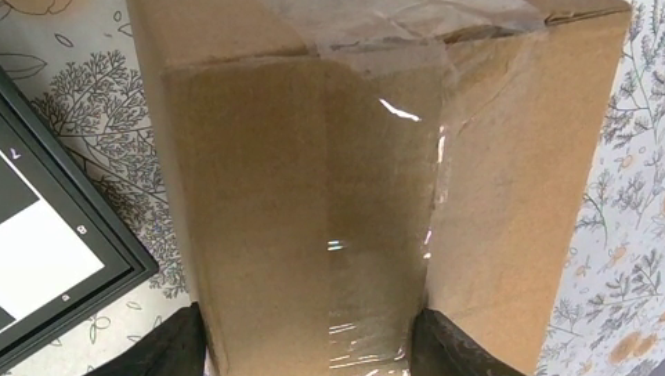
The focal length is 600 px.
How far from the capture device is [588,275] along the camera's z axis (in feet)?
1.479

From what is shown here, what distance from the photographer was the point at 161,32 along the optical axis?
10.7cm

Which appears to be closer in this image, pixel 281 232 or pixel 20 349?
pixel 281 232

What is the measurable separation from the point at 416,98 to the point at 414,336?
58 mm

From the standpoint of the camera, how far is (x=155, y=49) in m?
0.104

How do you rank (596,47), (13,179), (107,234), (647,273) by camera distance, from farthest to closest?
(647,273) → (107,234) → (13,179) → (596,47)

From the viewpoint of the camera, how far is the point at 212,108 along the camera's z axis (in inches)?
3.84

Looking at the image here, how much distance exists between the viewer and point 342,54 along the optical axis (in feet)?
0.330

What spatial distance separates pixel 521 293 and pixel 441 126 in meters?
0.063

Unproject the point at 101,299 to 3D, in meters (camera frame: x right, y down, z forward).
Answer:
(-0.087, 0.042, 0.220)

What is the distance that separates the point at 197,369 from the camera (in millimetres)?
108

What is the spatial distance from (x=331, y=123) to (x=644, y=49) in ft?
1.008

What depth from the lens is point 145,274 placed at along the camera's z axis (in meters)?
0.225

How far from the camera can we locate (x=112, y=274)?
0.218 meters

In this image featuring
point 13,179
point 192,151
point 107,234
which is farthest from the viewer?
point 107,234

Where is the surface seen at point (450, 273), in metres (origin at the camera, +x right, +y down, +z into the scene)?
(0.028, 0.020, 0.140)

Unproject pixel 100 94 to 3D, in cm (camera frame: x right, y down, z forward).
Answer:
(-8.0, -3.2, 20.7)

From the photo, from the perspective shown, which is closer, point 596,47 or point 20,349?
point 596,47

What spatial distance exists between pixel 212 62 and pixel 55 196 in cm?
12.5

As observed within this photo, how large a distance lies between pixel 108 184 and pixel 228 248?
128mm

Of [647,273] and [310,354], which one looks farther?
[647,273]

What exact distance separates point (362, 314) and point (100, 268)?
0.122 metres

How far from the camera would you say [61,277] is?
0.682ft
